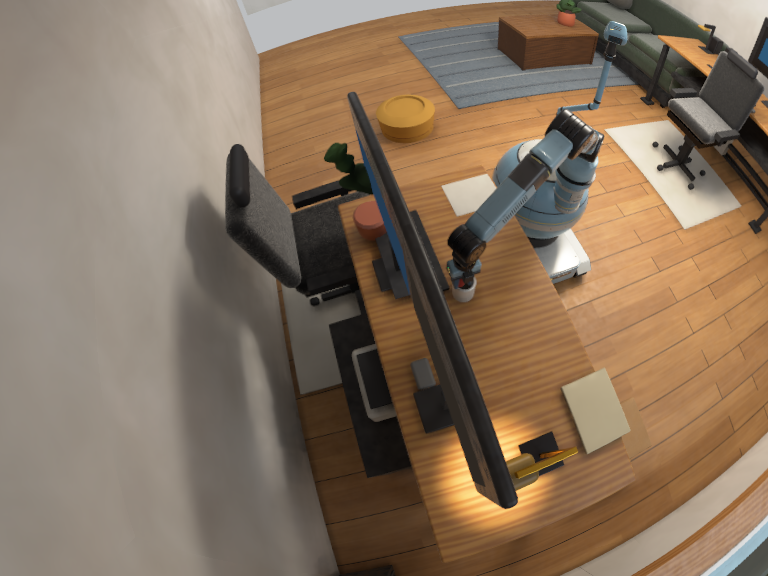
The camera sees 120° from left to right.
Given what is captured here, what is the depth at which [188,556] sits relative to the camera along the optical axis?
0.638 metres

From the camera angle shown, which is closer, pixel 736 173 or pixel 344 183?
pixel 344 183

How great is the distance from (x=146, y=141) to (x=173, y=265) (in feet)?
1.544

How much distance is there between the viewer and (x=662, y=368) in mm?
1712

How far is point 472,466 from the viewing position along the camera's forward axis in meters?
0.681

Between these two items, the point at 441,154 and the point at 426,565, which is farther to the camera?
the point at 441,154

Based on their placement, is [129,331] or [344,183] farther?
[344,183]

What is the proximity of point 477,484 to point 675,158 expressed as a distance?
10.497 ft

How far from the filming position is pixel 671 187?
2.267 meters

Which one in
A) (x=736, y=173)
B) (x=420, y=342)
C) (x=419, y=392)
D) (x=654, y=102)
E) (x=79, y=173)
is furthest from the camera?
(x=654, y=102)

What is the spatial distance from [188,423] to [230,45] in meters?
3.190

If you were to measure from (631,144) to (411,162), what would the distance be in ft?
6.444

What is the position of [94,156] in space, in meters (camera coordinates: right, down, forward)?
(-0.794, -0.361, 0.745)

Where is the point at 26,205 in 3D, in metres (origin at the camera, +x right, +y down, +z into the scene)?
(-0.731, -0.169, 0.486)

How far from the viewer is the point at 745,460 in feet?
4.081

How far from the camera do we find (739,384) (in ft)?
5.027

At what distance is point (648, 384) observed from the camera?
1690 millimetres

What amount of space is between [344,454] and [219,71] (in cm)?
263.7

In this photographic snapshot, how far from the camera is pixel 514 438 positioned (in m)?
1.028

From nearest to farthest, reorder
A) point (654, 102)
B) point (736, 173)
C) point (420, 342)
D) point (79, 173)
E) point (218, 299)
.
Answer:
point (79, 173) → point (420, 342) → point (218, 299) → point (736, 173) → point (654, 102)

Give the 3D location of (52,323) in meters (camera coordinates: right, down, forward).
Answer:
(-0.657, 0.070, 0.518)

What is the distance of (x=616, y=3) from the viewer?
115.98 inches

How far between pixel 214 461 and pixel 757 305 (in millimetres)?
3399
